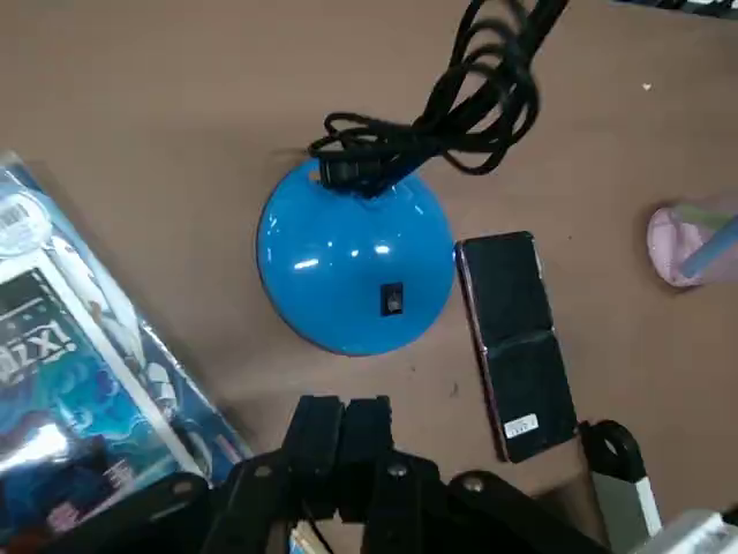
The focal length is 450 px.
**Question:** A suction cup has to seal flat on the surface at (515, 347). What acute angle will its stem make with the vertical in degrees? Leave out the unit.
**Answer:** 2

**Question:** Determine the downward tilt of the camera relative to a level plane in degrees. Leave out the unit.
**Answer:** 65

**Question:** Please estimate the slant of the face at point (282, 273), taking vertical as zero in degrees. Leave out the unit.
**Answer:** 87

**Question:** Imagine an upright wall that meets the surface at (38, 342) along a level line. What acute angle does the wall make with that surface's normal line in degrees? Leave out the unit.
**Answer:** 12

